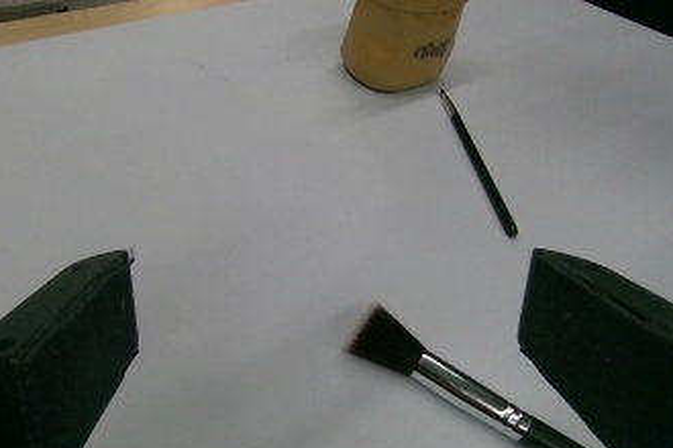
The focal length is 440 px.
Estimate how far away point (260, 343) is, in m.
0.196
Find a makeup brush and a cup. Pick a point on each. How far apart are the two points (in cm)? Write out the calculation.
Makeup brush: at (384, 343), depth ≈ 19.2 cm
Cup: at (400, 37), depth ≈ 30.6 cm
Gap in the image plane ≈ 19.1 cm
Depth gap = 30.6 - 19.2 = 11.4 cm
Straight-line distance = sqrt(gap in the image plane^2 + depth gap^2) = sqrt(19.1^2 + 11.4^2) = 22.2 cm
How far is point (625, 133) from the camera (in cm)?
32.3
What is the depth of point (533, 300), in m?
0.092
